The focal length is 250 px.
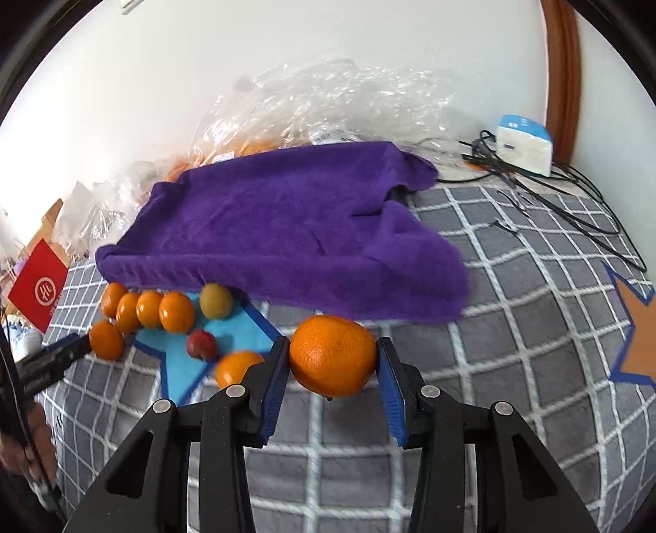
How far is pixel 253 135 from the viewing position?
14.17 inches

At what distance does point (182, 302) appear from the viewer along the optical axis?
0.558 ft

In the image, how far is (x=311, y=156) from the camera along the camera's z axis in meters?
0.292

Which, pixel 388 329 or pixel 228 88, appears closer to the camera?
pixel 388 329

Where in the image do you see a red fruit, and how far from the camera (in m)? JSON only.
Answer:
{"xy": [202, 345], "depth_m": 0.150}

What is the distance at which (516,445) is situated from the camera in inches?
1.86

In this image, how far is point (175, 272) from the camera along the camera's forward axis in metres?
0.187

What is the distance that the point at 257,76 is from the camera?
0.326 meters

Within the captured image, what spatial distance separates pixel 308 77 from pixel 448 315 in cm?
41.1

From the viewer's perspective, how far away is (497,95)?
0.977ft

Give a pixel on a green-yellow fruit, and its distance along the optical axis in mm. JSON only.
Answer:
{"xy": [216, 301], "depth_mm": 169}

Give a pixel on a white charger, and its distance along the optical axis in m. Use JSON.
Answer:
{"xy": [523, 144], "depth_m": 0.235}

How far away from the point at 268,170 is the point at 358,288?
0.245 meters

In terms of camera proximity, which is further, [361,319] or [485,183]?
[485,183]

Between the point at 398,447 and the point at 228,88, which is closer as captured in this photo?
the point at 398,447

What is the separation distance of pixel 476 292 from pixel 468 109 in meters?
0.395

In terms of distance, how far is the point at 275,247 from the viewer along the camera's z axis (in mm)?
213

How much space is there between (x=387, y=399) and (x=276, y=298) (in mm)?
111

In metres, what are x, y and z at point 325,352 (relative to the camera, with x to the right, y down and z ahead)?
(-0.003, 0.030, 0.100)

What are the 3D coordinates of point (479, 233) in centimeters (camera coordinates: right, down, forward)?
(12.3, -3.8, 18.5)
